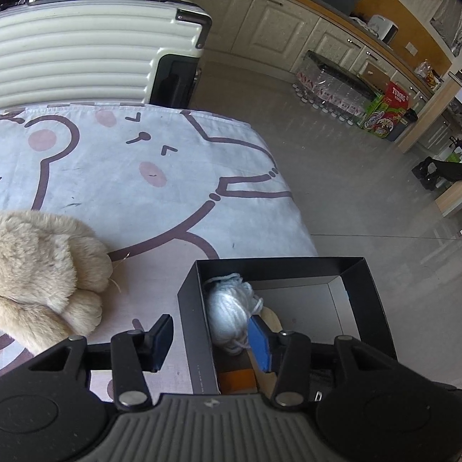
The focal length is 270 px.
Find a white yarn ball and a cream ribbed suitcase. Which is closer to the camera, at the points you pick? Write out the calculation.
White yarn ball: pixel (232, 302), depth ≈ 19.3 cm
Cream ribbed suitcase: pixel (135, 52), depth ≈ 29.0 cm
Depths: 19.3 < 29.0
Answer: white yarn ball
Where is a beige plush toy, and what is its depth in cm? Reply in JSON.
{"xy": [33, 270], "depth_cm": 15.5}
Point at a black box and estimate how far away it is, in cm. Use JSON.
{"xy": [321, 283], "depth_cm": 30.9}
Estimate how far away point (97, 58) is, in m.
0.279
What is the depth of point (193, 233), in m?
0.289
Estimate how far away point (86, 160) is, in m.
0.294
